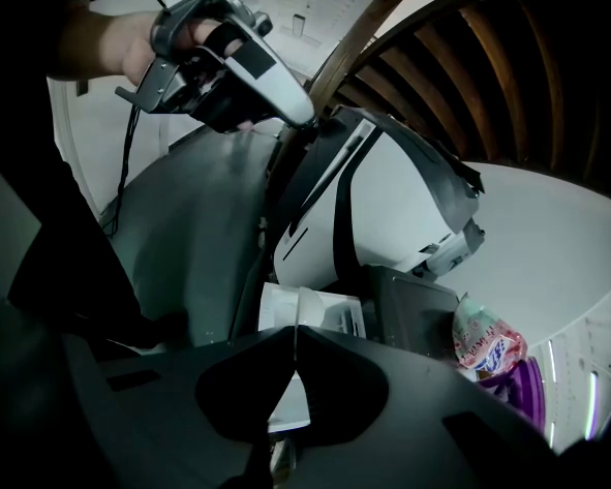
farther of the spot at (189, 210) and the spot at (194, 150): spot at (194, 150)
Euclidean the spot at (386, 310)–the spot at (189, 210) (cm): 134.2
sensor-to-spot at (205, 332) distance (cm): 66.8
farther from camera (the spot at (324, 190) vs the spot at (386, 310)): spot at (324, 190)
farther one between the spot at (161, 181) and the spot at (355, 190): spot at (161, 181)
